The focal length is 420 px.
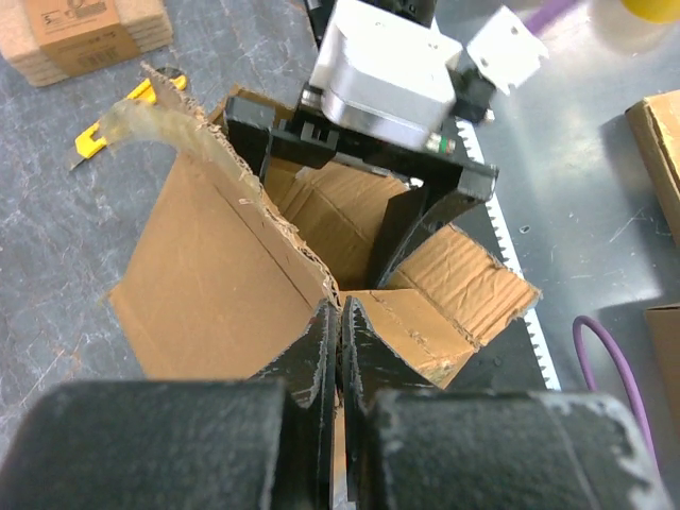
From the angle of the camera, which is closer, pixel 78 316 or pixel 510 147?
pixel 78 316

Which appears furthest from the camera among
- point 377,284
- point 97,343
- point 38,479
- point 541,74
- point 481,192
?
point 541,74

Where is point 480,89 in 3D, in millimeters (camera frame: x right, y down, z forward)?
(47, -58, 145)

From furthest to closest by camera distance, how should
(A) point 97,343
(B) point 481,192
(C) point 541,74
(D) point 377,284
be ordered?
(C) point 541,74 > (A) point 97,343 > (D) point 377,284 > (B) point 481,192

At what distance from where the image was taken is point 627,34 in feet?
1.50

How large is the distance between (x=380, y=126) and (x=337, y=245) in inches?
7.07

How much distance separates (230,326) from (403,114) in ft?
0.41

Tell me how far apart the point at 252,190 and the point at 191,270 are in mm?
70

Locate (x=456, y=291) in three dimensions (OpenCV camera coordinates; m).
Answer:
(0.072, 0.023, 0.272)

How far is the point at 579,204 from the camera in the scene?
423mm

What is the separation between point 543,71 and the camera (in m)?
0.45

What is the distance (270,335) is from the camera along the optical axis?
7.13 inches

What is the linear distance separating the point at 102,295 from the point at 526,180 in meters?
0.43

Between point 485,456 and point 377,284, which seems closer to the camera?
point 485,456

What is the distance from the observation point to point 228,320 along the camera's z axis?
0.20 m

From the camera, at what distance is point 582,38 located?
454 millimetres

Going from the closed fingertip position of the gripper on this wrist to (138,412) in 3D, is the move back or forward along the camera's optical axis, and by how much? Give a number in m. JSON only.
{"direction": "back", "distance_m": 0.116}

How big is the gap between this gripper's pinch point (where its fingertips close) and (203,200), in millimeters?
95

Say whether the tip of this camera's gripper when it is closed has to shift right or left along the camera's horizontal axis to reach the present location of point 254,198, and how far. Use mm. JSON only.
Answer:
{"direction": "left", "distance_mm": 35}

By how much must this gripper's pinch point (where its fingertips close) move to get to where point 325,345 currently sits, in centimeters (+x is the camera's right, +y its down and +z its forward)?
(-0.3, 0.3, -4.8)

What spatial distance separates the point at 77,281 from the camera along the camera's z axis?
1.297ft

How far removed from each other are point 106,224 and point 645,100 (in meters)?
0.54

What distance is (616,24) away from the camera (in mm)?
457

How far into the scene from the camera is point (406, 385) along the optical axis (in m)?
0.08

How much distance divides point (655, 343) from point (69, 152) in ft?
2.00

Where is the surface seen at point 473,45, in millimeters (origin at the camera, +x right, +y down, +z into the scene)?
(44, -73, 143)

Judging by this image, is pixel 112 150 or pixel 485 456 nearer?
pixel 485 456
